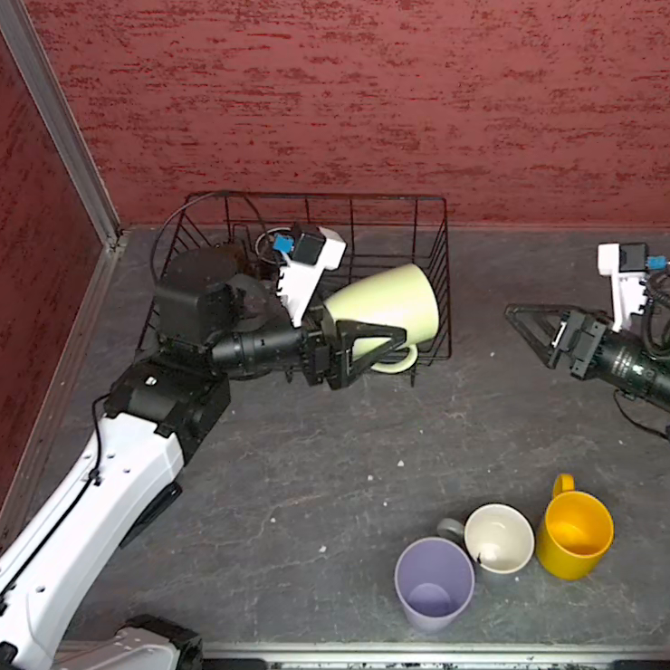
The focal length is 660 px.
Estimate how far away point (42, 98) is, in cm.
102.2
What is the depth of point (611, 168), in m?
1.164
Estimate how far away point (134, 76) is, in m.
1.028
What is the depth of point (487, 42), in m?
0.967
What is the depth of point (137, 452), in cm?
50.3
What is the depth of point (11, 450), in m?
0.976
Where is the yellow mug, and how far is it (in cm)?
(575, 531), 86.4 cm
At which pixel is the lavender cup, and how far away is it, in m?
(434, 581), 0.831 m
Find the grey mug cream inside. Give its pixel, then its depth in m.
(502, 536), 0.859 m
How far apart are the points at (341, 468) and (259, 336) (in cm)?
39.3
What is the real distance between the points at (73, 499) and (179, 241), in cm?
66.2
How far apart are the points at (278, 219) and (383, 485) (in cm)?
56.6
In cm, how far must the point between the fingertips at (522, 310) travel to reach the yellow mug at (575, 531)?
34.1
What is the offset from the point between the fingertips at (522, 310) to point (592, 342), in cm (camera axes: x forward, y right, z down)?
-8.8, 5.1, 3.0
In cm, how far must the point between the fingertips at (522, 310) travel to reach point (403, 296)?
14.7
